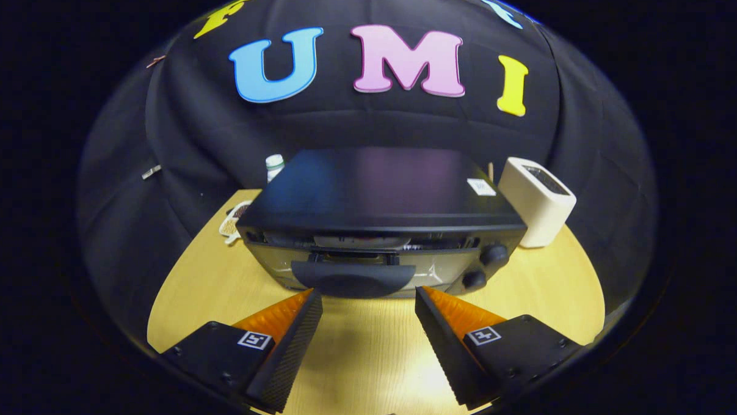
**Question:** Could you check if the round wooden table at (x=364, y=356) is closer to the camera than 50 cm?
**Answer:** Yes.

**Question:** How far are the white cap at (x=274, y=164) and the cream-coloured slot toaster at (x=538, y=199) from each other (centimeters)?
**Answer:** distance from the white cap at (x=274, y=164) to the cream-coloured slot toaster at (x=538, y=199) is roughly 68.3 cm

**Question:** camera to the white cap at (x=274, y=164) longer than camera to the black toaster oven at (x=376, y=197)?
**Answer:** Yes.

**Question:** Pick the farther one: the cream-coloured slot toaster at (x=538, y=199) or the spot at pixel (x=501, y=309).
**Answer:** As for the cream-coloured slot toaster at (x=538, y=199) and the spot at pixel (x=501, y=309), the farther away is the cream-coloured slot toaster at (x=538, y=199).

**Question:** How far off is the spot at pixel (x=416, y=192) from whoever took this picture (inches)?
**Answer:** The spot at pixel (x=416, y=192) appears at a camera distance of 8.7 in.

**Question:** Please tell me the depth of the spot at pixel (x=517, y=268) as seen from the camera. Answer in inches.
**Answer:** The spot at pixel (x=517, y=268) has a depth from the camera of 12.0 in.

